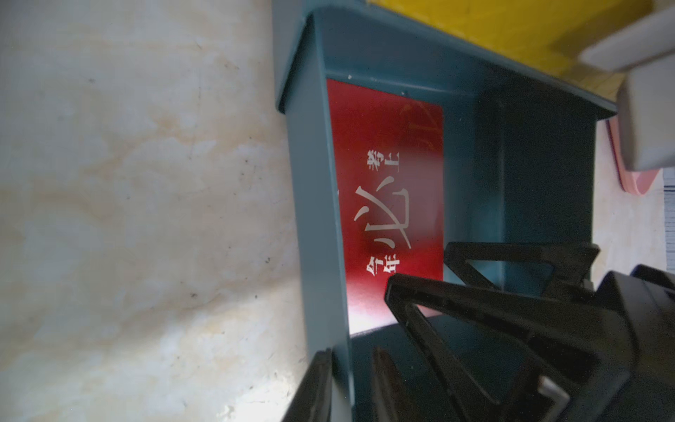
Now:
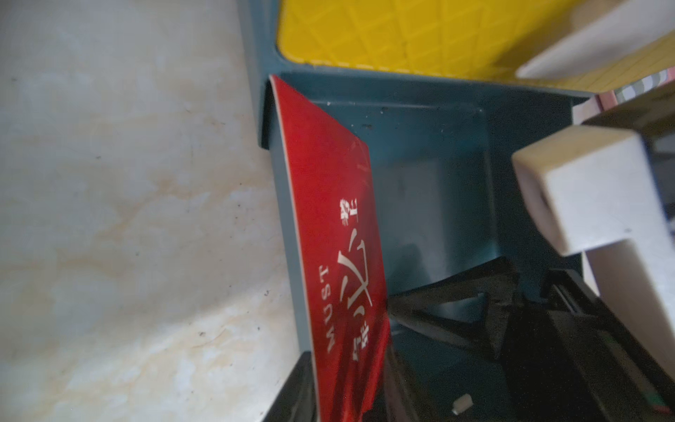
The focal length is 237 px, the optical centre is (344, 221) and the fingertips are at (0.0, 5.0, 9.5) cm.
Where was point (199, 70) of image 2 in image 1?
[215, 6]
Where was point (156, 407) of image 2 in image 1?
[136, 370]
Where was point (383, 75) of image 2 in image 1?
[435, 36]
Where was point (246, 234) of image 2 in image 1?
[252, 193]
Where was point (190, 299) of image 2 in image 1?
[183, 256]
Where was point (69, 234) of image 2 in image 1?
[51, 164]
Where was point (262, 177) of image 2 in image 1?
[274, 134]
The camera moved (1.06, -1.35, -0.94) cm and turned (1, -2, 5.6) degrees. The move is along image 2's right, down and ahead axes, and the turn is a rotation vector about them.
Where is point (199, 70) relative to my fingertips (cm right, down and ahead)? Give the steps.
Match in image 1: (215, 6)
Lens distortion: small
Without the rotation = (215, 6) rotated by (-1, 2, -5.6) degrees = (208, 30)
Disparity in y = 30 - 70 = -40 px
Pixels from centre = 30 - 221 = -191 px
Depth = (focal length * move down - pixels from centre * move ahead) / disparity = (237 * (-1.35) - (-191) * (-0.94)) / (-40) = (-319.95 - 179.54) / (-40) = -499.49 / (-40) = 12.5 cm
Right of the camera ≈ -7.7 cm
Down from the camera ≈ -7.5 cm
Offset = (right, down, depth) - fingertips = (-7.7, -7.5, 12.5) - (0.0, 5.0, 9.5) = (-7.7, -12.5, 3.0) cm
Between the fingers? no
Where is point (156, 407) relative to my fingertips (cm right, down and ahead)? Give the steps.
Match in image 1: (136, 370)
Lens distortion: small, but non-square pixels can throw off triangulation
Depth by eye ≈ 11.4 cm
Right of the camera ≈ -9.1 cm
Down from the camera ≈ 8.4 cm
Offset = (right, down, depth) - fingertips = (-9.1, 8.4, 11.4) - (0.0, 5.0, 9.5) = (-9.1, 3.4, 1.9) cm
Between the fingers? no
